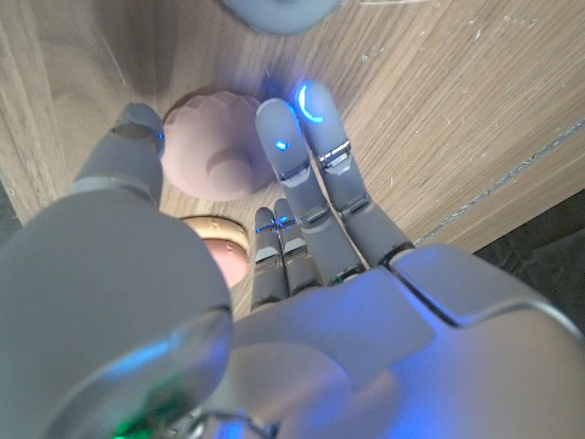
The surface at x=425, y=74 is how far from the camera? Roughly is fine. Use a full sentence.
The range from the camera to the surface at x=425, y=74 is 0.17m.
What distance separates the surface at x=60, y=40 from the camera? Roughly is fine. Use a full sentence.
The camera's distance to the surface at x=60, y=40 comes out to 0.11m.
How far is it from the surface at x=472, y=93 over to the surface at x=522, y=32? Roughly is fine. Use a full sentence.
The actual distance between the surface at x=472, y=93 and the surface at x=522, y=32 is close to 0.04m.
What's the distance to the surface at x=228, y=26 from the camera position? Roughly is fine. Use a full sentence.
The distance between the lens and the surface at x=228, y=26 is 0.12m.
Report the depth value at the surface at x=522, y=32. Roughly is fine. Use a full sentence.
The surface at x=522, y=32 sits 0.17m from the camera.
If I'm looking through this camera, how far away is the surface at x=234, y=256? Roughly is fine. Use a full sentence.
The camera sees the surface at x=234, y=256 at a depth of 0.24m.
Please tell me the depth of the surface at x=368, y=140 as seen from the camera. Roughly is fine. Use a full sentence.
Measured from the camera, the surface at x=368, y=140 is 0.21m away.
